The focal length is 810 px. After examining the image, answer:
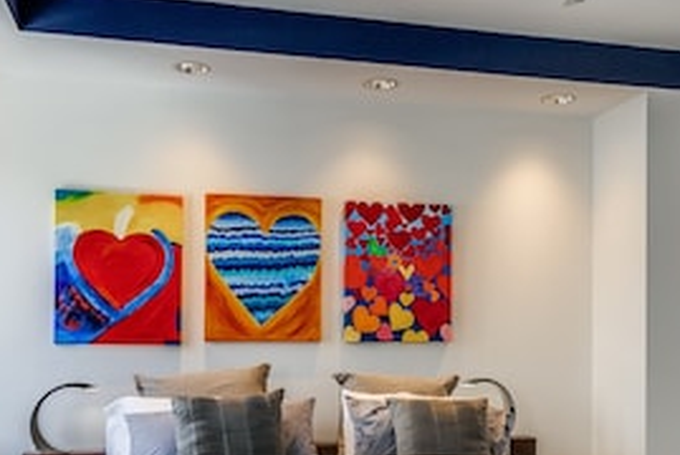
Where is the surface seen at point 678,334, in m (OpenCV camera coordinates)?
(1.73, 0.55, 4.00)

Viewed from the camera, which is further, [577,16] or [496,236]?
[496,236]

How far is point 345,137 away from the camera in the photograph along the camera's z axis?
4275 millimetres

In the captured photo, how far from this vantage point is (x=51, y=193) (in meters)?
4.00

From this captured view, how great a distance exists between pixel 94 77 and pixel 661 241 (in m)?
2.87

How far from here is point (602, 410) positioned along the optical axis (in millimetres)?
4263

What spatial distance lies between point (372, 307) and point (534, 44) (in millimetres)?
1487

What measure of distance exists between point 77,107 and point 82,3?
0.71m

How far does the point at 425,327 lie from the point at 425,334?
0.13 feet

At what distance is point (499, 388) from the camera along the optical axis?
164 inches

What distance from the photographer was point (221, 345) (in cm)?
403

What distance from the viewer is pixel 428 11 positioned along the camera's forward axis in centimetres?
360

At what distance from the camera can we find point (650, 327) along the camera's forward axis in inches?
156

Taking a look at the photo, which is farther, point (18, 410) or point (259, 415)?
point (18, 410)

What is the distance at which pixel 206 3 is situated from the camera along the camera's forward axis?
3569 millimetres

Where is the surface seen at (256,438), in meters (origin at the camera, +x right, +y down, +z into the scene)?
(-0.32, 0.82, 3.12)

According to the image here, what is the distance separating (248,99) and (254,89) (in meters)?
0.09

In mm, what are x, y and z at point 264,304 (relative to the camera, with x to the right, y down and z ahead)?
(-368, 392, 4061)

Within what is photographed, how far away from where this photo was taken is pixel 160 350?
3990 millimetres

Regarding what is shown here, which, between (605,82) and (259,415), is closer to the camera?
(259,415)

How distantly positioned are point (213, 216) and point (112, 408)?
1.03 meters
